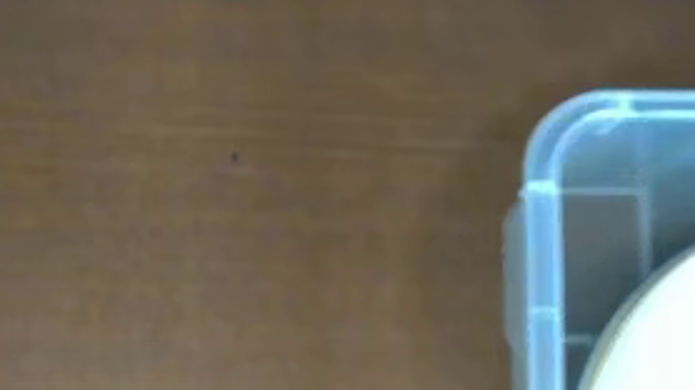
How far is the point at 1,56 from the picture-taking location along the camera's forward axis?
422mm

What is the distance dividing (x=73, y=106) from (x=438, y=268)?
0.665 feet

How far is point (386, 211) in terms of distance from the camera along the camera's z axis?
412 mm

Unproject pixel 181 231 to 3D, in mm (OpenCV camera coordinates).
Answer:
(-84, 19, 410)

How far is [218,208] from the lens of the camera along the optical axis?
412mm

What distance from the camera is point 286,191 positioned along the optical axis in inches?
16.27

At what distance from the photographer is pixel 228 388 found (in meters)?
0.400

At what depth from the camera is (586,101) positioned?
278 millimetres

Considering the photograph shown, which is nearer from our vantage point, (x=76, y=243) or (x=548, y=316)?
(x=548, y=316)

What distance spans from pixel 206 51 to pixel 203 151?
0.167ft

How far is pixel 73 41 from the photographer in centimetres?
42.3

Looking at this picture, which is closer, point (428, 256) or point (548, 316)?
point (548, 316)

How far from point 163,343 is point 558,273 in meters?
0.216

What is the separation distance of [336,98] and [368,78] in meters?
0.019

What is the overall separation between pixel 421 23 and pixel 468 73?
35 mm

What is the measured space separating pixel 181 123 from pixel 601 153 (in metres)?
0.205

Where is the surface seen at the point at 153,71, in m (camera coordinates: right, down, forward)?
(-0.098, -0.062, 0.421)

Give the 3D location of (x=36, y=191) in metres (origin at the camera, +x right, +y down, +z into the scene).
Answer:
(-0.158, -0.002, 0.413)

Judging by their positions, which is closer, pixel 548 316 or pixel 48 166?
pixel 548 316

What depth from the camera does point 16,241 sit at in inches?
16.12

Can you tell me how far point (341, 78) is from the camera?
0.421 metres
